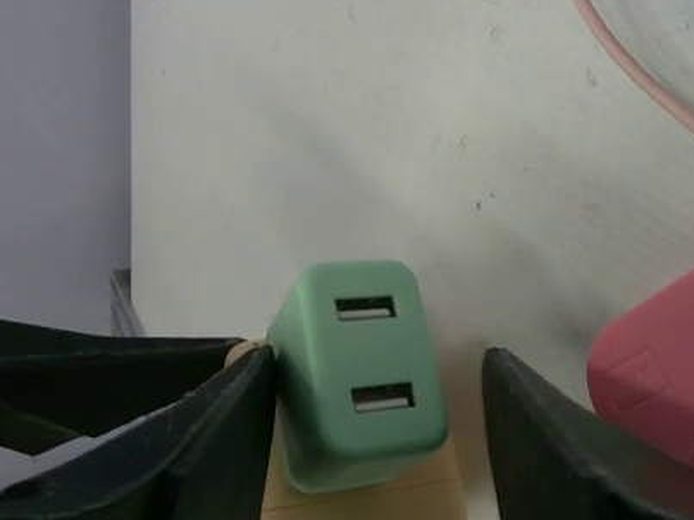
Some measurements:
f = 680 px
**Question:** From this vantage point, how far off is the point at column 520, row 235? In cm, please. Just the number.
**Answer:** 17.3

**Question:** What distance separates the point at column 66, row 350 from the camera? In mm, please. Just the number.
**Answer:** 171

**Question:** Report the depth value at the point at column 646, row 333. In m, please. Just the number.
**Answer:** 0.124

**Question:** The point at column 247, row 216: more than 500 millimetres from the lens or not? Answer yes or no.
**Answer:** no

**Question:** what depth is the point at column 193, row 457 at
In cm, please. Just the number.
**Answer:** 8.7

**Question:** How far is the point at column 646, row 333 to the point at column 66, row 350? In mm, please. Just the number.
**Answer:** 135

